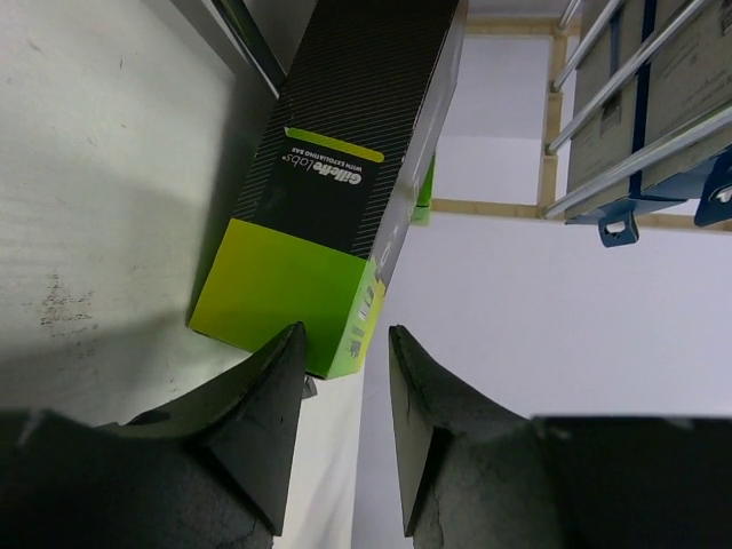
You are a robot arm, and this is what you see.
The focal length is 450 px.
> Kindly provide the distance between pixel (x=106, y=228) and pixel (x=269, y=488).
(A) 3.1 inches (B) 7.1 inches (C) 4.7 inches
(A)
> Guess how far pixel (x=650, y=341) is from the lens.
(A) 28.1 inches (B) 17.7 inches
(A)
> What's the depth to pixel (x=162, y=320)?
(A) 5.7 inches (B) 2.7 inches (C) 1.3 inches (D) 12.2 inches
(A)
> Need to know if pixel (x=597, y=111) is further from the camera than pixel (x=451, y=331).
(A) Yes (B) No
(B)
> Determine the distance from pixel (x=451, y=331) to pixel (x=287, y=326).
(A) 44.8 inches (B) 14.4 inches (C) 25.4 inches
(C)
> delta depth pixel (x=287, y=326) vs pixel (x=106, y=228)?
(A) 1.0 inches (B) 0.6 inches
(A)
